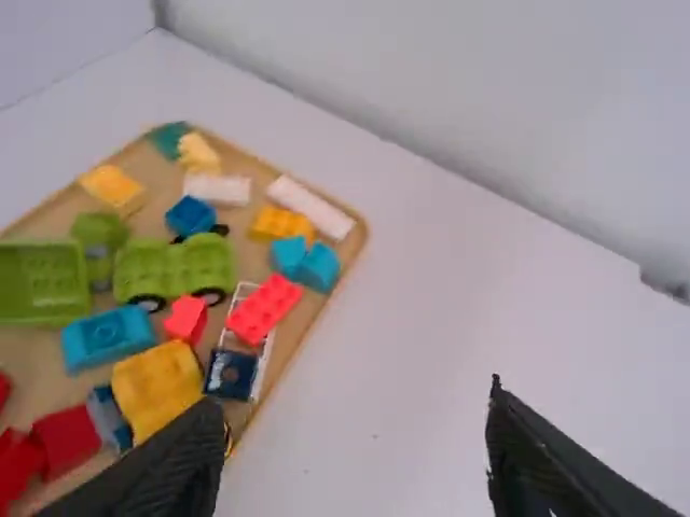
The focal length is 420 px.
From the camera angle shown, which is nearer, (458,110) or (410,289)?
(410,289)

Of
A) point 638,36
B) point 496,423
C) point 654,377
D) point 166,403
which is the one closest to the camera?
point 496,423

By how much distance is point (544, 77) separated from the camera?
0.441 metres

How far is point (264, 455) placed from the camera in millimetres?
312

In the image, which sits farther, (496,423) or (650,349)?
(650,349)

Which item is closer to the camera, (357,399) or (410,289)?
(357,399)

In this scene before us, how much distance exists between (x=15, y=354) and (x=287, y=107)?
395mm

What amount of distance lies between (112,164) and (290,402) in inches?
11.85

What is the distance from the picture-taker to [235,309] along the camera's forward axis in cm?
35.8

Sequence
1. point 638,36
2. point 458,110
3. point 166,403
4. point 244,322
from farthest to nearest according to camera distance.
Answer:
point 458,110, point 638,36, point 244,322, point 166,403

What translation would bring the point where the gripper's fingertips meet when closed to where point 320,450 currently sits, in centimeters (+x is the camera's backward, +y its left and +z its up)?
(-22.7, 2.6, -11.0)

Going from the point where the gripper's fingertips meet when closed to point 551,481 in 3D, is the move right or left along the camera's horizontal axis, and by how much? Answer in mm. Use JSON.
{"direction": "right", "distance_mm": 30}

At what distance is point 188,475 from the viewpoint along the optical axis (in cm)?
7.5

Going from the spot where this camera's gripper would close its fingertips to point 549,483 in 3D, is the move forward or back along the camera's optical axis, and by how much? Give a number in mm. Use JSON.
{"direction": "back", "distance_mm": 29}

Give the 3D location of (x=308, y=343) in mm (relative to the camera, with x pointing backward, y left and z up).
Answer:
(-369, 40, -71)

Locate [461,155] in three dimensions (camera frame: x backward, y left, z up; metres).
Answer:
(-0.547, -0.140, 0.139)

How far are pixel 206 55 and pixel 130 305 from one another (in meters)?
0.398

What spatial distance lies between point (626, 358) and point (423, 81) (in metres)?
0.382

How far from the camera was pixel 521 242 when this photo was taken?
49.8 cm

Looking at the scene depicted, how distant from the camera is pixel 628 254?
1.784 feet

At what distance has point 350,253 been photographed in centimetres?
42.9

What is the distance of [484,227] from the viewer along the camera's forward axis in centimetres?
49.9

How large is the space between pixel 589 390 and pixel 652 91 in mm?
300

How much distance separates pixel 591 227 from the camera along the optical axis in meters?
0.541

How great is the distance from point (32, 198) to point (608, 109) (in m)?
0.578

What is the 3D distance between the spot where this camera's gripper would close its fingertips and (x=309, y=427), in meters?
0.256

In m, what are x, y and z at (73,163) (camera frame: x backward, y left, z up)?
(-0.422, 0.284, 0.101)
